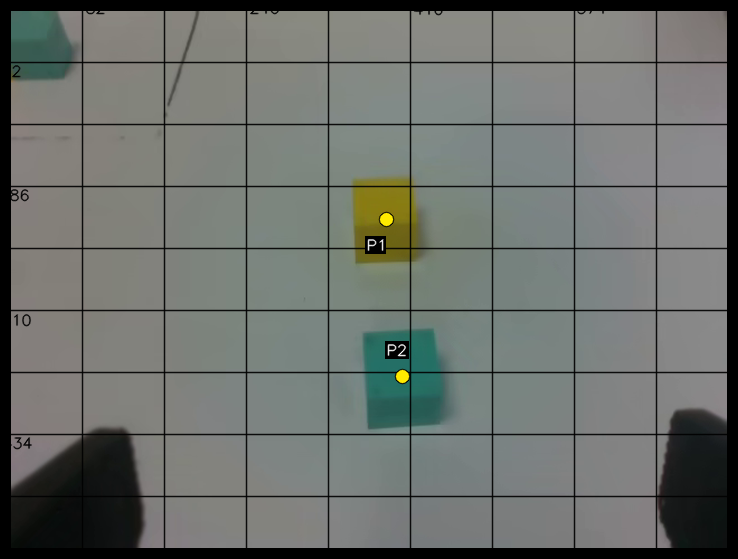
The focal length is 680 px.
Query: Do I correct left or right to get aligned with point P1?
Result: Right.
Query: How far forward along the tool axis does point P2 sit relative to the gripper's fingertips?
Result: Approx. 204 mm.
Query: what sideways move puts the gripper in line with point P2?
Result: Right by 19 mm.
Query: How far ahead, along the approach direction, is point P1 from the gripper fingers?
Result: Approx. 297 mm.
